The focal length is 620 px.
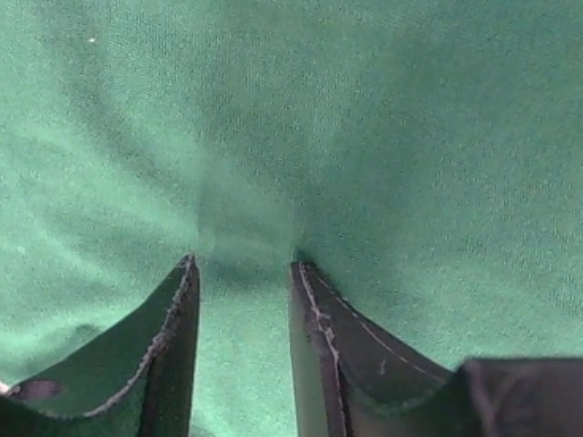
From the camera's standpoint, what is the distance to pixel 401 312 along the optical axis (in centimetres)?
14.7

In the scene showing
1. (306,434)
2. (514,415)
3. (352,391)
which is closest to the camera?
(514,415)

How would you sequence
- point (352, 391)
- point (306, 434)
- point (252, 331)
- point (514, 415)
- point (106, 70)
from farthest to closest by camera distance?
point (252, 331)
point (106, 70)
point (306, 434)
point (352, 391)
point (514, 415)

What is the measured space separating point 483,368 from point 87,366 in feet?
0.203

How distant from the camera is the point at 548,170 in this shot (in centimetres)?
11.9

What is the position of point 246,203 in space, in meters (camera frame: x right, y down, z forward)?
(-0.010, -0.004, 0.143)

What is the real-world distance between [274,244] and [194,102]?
39mm

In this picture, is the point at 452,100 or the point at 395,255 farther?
the point at 395,255

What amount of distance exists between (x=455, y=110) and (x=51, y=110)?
9.2cm

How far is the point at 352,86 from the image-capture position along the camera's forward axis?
12.3 cm

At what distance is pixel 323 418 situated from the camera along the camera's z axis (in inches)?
3.38

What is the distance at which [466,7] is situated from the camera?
4.30 inches

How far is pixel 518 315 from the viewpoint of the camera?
0.138 m

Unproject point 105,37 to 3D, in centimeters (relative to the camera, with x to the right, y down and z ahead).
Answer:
(-4.0, -3.9, 13.1)

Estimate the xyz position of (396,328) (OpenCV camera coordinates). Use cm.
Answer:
(2.5, 2.6, 15.0)

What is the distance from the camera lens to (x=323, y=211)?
5.48 inches

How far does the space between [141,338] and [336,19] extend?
0.222 ft

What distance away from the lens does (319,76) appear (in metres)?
0.123

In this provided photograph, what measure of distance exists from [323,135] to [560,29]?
4.8 cm

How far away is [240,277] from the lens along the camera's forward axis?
15.5cm

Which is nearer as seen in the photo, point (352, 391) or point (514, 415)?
point (514, 415)

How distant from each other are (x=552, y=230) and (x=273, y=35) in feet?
0.221

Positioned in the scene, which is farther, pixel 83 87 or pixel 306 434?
pixel 83 87
